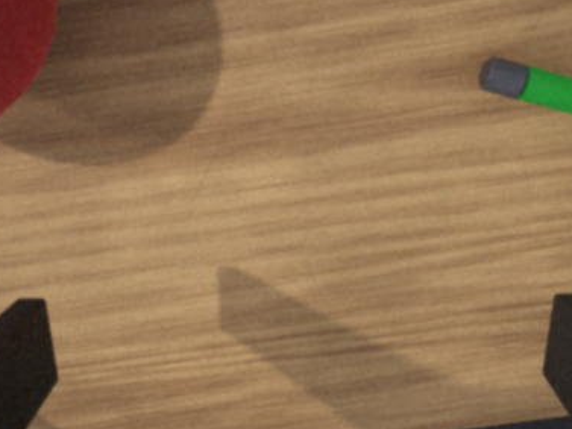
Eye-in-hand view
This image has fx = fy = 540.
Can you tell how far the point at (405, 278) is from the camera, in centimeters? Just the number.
16.6
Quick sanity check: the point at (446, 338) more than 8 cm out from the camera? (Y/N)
Y
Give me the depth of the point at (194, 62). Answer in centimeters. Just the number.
14.5
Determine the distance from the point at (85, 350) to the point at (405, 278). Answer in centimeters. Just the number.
10.4
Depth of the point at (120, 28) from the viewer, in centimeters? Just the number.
14.2
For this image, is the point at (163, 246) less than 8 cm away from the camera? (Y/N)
N
